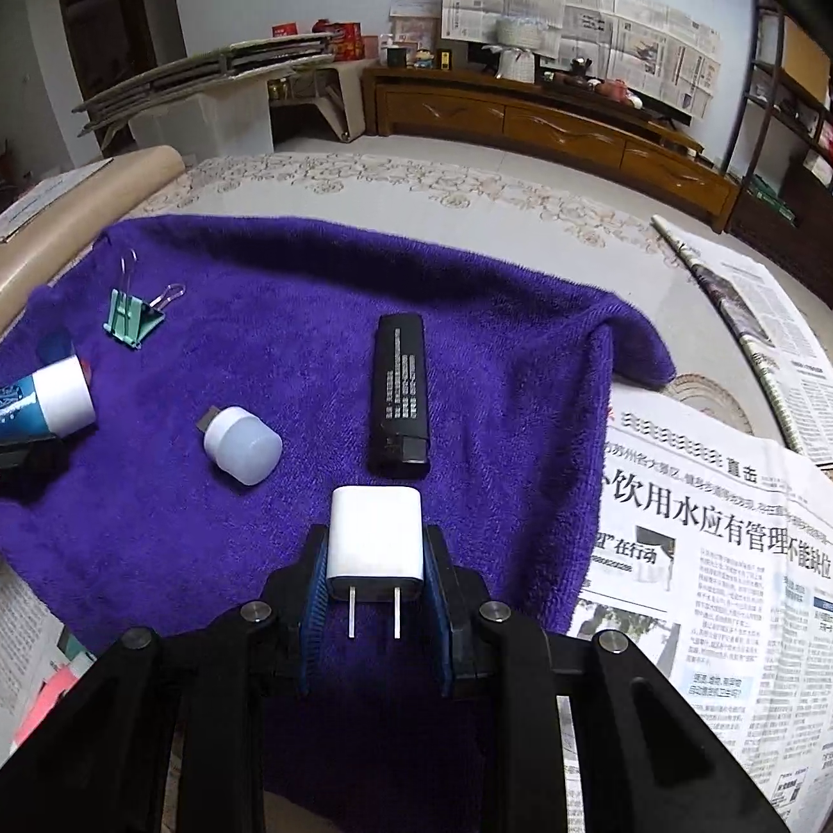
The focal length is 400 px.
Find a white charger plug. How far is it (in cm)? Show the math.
Location: (375, 539)
Edge pixels: (327, 561), (423, 562)
Size in pixels = √((423 − 327)² + (562 − 561)²) = 96 px
True size ≈ 2.6 cm
Distance = focal length × true size / size in pixels = 400 × 2.6 / 96 = 10.8 cm
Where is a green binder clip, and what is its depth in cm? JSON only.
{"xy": [133, 319], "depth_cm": 18.7}
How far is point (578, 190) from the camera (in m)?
1.196
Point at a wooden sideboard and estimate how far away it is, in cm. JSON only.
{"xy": [571, 125], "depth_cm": 115.2}
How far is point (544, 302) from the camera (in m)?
0.158
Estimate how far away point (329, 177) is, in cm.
31.1
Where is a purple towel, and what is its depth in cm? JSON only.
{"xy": [143, 533], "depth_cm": 13.6}
